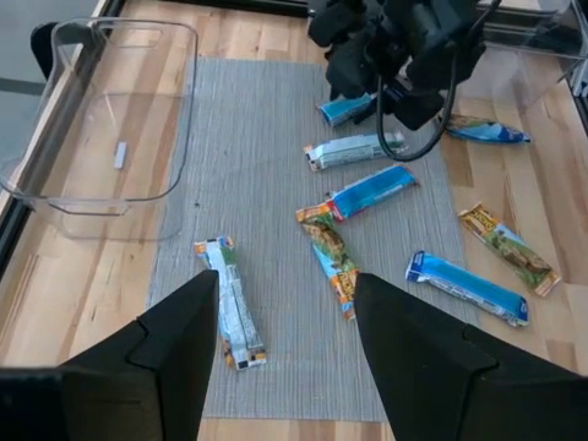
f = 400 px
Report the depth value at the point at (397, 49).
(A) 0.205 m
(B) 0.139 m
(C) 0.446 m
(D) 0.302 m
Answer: (C) 0.446 m
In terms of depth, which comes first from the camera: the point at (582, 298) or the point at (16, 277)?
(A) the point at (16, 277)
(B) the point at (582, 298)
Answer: (A) the point at (16, 277)
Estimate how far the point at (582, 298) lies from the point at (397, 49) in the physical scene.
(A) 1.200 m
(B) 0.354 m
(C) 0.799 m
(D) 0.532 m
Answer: (B) 0.354 m
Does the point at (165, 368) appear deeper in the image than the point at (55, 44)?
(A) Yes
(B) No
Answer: (B) No
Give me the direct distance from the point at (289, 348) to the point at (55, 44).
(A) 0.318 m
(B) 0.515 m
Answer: (B) 0.515 m
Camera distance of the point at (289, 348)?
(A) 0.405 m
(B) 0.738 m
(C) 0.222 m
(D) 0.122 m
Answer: (A) 0.405 m
